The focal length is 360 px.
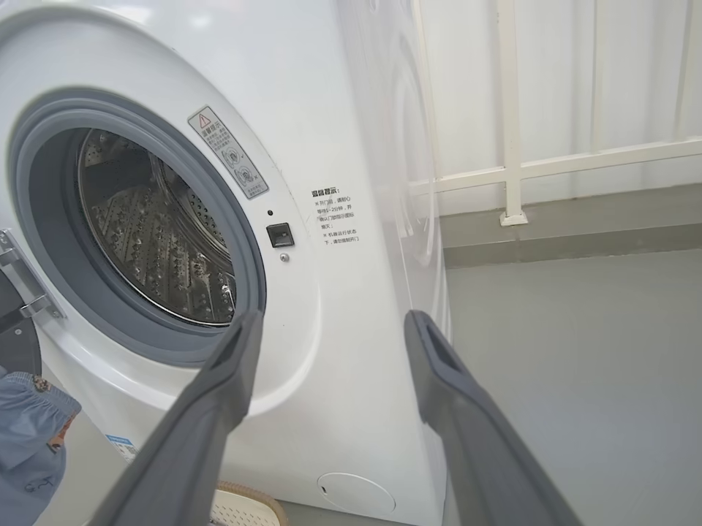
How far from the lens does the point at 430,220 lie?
55.9 cm

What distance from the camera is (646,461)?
50.7 centimetres

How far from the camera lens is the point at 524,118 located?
95.3 cm

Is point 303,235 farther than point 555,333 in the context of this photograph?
No

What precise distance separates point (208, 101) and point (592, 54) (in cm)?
96.7

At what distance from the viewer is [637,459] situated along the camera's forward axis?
513 millimetres

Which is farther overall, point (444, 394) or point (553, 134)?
point (553, 134)

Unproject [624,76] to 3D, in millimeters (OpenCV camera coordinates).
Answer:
(647, -441, 865)

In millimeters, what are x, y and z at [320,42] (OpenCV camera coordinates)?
(-19, -138, 221)

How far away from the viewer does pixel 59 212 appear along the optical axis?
43.3 cm

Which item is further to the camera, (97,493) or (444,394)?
(97,493)

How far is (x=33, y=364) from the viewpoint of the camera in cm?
44.8

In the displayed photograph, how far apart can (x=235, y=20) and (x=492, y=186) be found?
0.99 m

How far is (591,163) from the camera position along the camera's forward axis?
0.95 m

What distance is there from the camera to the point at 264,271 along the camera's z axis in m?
0.35

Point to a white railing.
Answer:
[512, 146]

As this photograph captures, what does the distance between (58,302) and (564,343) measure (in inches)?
34.75

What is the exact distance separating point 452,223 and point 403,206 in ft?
2.81
